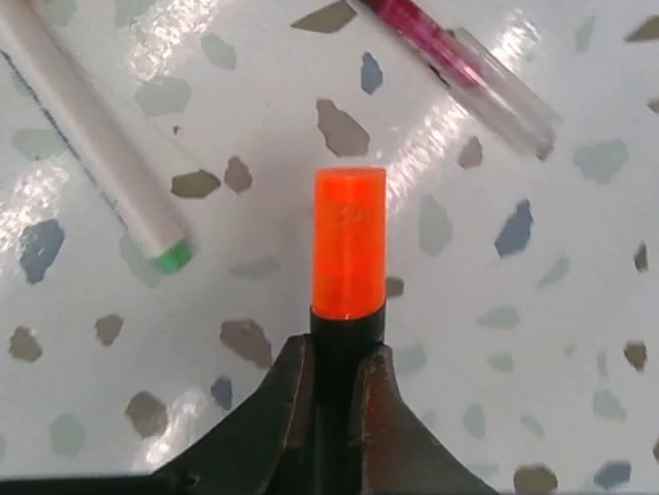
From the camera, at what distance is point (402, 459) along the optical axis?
7.9 centimetres

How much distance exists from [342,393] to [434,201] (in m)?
0.084

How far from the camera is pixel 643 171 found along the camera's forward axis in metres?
0.204

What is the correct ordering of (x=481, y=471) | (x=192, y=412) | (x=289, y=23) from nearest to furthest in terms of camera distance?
(x=481, y=471) < (x=289, y=23) < (x=192, y=412)

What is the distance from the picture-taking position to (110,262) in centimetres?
18.9

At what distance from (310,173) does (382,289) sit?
0.217 feet

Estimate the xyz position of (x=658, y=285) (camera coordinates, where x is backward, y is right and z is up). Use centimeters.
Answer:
(-21.4, 11.8, -1.3)

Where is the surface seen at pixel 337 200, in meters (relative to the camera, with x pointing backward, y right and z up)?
(-0.129, 0.002, 0.010)

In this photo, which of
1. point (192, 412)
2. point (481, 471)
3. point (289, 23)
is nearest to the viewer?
point (481, 471)

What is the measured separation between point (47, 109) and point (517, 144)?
139 millimetres

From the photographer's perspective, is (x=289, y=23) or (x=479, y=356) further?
(x=479, y=356)

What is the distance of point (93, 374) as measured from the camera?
195 millimetres

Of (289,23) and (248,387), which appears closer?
(289,23)

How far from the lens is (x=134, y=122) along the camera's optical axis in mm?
181

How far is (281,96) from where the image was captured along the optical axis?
18.4 cm

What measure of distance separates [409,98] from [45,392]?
142 mm

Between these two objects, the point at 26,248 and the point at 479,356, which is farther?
the point at 479,356

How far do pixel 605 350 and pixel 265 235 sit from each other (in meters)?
0.128

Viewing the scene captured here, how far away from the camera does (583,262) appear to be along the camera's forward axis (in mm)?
209

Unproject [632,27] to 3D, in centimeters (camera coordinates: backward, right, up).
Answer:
(-19.3, 9.7, 7.1)

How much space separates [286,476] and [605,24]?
17.4cm

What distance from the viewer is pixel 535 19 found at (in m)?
0.188

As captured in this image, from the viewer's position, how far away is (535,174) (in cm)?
19.9
